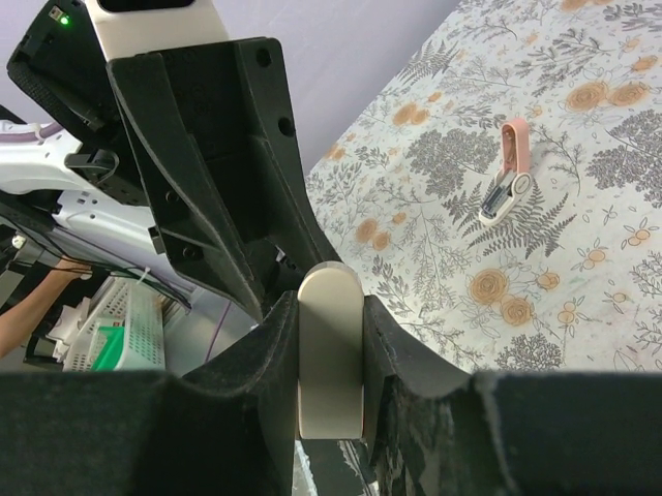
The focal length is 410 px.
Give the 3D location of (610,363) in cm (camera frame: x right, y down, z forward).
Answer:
(21.0, 8.4, 30.4)

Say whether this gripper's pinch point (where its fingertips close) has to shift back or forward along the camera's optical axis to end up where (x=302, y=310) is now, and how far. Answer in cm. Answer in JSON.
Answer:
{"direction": "back", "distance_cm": 1.9}

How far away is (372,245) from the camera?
1.821 ft

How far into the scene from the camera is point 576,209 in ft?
1.253

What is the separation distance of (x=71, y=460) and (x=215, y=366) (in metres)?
0.052

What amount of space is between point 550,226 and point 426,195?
173mm

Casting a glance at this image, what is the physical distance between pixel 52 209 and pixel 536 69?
0.612 m

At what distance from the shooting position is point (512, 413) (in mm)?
31

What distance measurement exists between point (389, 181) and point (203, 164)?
0.455m

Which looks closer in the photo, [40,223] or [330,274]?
[330,274]

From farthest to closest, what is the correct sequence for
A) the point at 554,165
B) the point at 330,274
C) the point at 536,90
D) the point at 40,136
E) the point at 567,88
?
the point at 536,90
the point at 567,88
the point at 554,165
the point at 40,136
the point at 330,274

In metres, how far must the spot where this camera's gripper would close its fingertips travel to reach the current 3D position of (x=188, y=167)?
0.082

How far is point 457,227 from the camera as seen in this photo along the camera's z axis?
470 mm

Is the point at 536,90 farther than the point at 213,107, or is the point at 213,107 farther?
the point at 536,90

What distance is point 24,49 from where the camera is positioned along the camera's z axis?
20.7 cm

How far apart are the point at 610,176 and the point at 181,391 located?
439 mm

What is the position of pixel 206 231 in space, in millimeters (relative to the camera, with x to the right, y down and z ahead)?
(-59, -9, 185)

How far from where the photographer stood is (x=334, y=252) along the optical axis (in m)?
0.175

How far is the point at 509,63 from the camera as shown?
0.546 metres

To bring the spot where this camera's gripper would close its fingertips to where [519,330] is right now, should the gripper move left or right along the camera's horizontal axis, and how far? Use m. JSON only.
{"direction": "right", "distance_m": 0.168}

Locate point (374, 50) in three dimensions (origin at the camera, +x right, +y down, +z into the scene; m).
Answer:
(0.076, -0.384, 0.763)

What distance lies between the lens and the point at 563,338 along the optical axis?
0.335 meters

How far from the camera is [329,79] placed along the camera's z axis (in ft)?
2.504

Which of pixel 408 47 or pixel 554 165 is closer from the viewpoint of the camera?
pixel 554 165

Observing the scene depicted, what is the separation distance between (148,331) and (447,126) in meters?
0.703

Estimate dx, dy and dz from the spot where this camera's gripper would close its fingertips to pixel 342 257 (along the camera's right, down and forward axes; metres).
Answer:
(0.013, -0.011, 0.438)

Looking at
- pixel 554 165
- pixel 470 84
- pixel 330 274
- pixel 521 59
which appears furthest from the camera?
pixel 470 84
